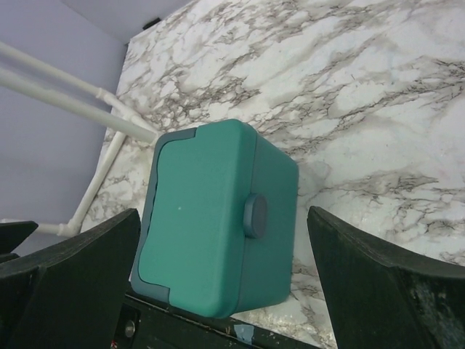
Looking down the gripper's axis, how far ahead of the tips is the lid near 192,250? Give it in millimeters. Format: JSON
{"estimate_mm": 53}

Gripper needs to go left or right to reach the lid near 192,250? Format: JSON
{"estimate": "left"}

